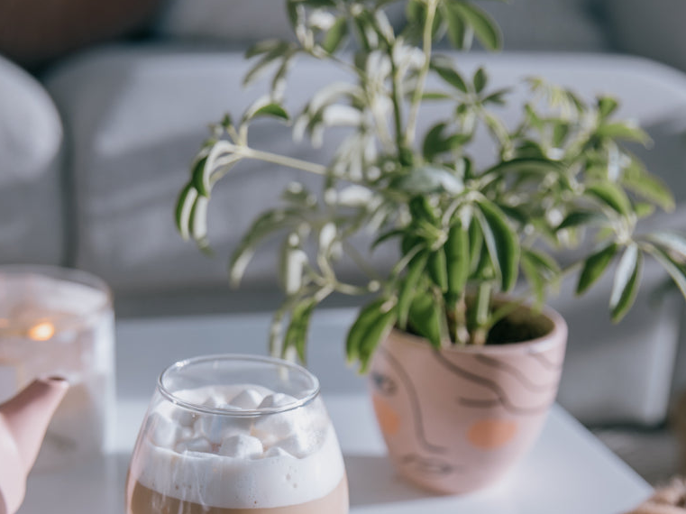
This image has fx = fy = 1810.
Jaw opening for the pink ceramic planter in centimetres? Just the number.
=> 10.6
